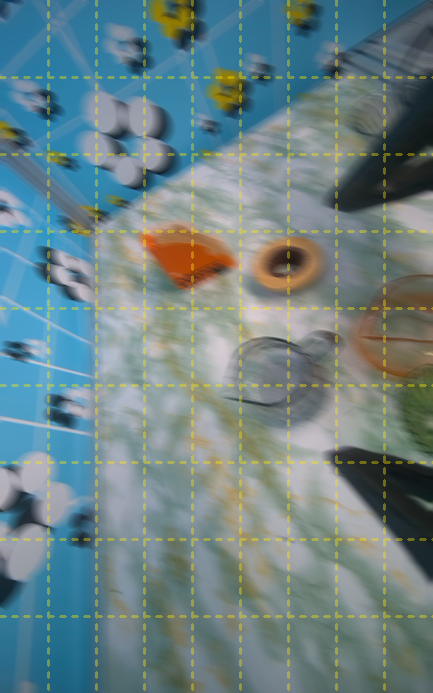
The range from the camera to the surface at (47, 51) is 480 mm.
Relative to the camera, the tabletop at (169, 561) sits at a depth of 312 mm.
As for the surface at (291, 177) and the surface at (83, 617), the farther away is the surface at (291, 177).
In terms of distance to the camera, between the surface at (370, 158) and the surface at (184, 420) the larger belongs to the surface at (184, 420).
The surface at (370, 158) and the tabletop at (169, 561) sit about 432 mm from each other.
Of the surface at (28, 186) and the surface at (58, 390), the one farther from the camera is the surface at (28, 186).
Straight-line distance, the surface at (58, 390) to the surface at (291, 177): 600 mm.
